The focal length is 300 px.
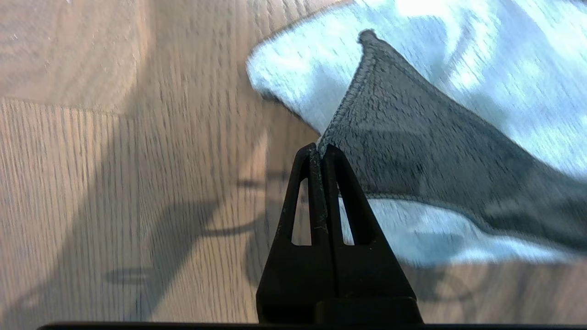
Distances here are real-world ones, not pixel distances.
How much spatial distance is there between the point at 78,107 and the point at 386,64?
206 mm

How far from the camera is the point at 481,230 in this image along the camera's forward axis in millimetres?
174

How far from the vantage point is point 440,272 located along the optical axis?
19.0cm

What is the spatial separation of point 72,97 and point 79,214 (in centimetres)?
9.5

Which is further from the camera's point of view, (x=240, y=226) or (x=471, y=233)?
(x=240, y=226)

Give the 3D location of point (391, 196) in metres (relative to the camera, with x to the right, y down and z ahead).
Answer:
(0.056, 0.016, 0.174)

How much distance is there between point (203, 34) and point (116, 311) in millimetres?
261

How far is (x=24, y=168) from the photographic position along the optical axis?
0.23m

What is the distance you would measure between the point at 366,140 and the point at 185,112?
120 millimetres

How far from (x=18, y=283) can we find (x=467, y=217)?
38.1cm

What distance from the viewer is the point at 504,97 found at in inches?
6.14

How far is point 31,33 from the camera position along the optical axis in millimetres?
192

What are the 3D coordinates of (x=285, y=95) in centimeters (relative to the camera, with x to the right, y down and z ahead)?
(-0.6, -4.3, 17.4)

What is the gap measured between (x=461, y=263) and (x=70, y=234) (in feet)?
0.98

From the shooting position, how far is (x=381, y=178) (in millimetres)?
172

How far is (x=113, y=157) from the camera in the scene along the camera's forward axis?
0.22 meters

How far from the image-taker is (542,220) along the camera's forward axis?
6.65 inches

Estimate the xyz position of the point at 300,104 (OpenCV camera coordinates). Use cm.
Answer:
(0.3, -3.7, 17.3)

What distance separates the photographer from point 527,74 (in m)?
0.15

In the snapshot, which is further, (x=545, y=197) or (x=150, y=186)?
(x=150, y=186)

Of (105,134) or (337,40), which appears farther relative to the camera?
(105,134)
